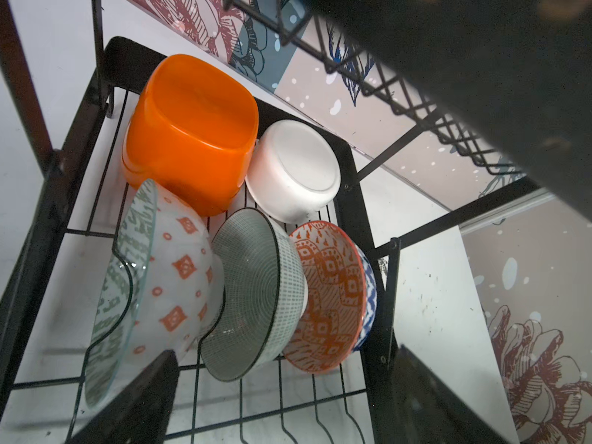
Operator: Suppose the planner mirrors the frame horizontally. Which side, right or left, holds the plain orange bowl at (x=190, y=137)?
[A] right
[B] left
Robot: [A] right
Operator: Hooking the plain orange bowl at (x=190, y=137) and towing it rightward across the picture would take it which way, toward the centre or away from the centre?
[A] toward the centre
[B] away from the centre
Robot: [A] toward the centre
